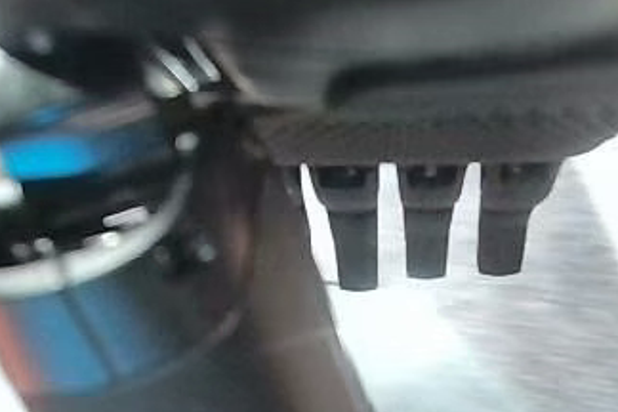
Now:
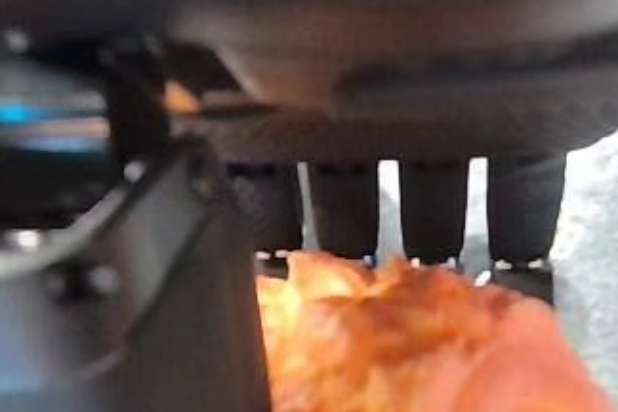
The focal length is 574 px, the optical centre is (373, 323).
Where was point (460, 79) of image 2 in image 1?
on the gripper
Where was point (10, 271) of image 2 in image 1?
moved
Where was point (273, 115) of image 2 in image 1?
on the gripper
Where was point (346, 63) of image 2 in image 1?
on the gripper
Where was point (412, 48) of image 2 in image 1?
on the gripper
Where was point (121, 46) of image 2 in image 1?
on the gripper
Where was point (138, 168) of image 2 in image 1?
on the gripper
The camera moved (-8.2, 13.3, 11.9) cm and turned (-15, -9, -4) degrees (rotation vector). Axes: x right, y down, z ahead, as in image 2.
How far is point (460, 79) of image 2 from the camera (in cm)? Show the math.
In image 1: it moves with the camera, so can't triangulate
Estimated depth ≈ 5.2 cm
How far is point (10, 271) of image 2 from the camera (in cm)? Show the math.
In image 1: it moved, so can't triangulate
Estimated depth ≈ 4.0 cm
